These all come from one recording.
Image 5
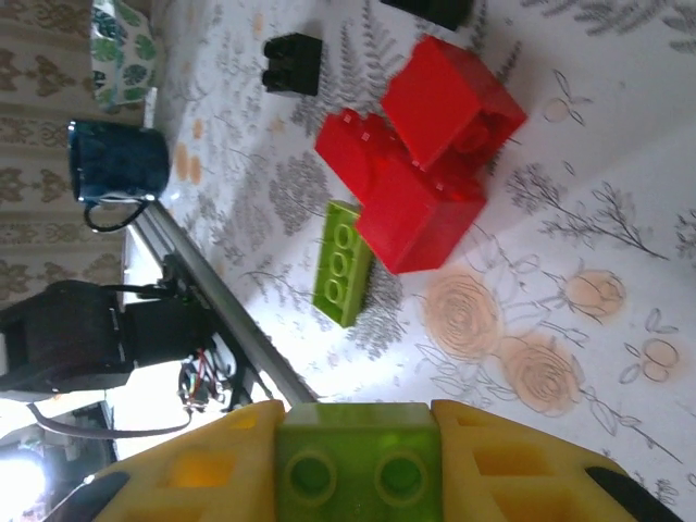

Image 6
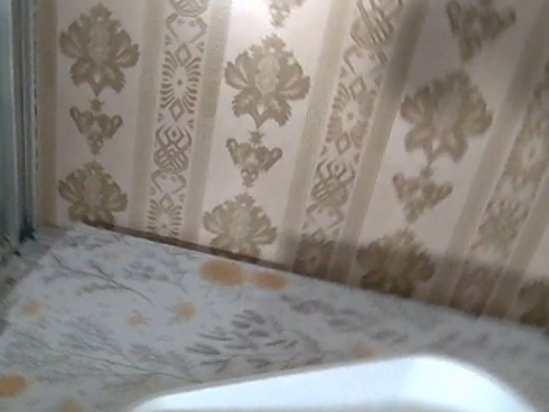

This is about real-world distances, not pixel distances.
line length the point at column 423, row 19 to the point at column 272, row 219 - 0.20 m
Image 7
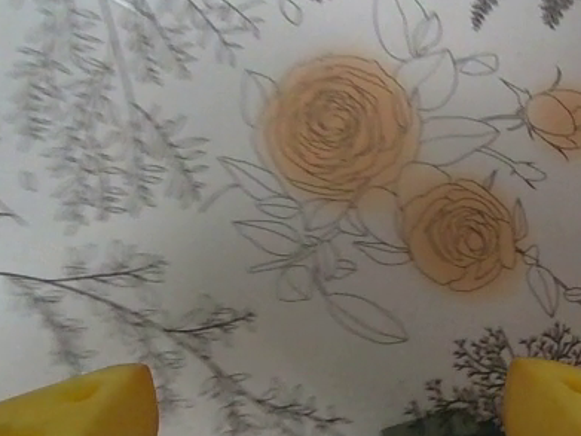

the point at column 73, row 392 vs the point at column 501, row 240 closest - the point at column 73, row 392
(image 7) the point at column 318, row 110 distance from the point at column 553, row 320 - 0.08 m
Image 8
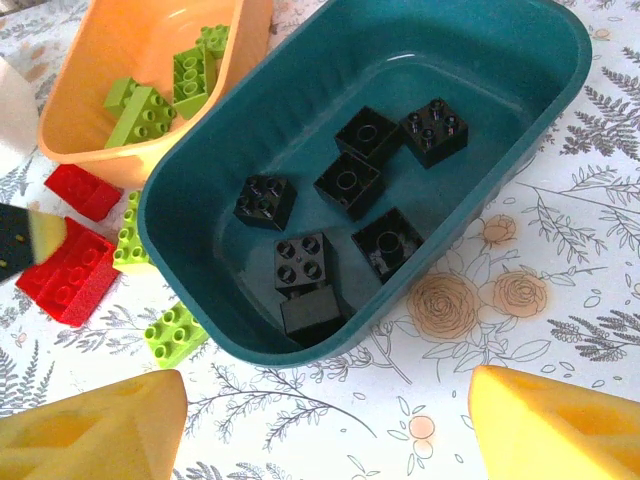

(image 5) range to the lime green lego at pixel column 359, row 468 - 0.07 m
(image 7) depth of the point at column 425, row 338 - 0.14 m
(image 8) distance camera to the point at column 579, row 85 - 0.18 m
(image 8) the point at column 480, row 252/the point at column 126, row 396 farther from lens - the point at column 480, row 252
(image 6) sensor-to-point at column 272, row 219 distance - 0.54 m
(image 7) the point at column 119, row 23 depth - 0.16 m
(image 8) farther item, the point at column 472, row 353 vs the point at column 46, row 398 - the point at column 46, row 398
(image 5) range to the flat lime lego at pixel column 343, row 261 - 0.24 m
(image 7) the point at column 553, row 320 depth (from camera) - 0.13 m
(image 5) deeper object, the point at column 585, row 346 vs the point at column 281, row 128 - the point at column 281, row 128
